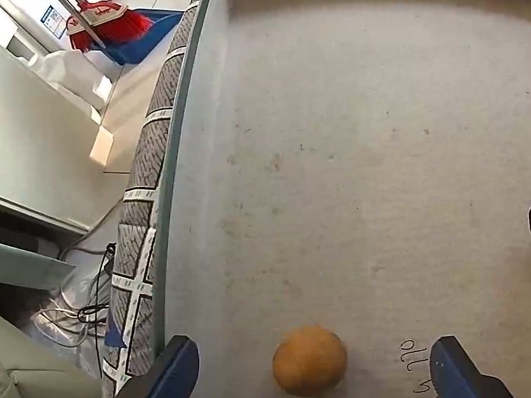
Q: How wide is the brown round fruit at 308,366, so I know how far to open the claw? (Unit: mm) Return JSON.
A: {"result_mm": 24}
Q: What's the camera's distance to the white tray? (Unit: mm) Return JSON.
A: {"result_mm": 152}
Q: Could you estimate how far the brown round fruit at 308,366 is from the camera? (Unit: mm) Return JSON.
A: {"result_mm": 113}
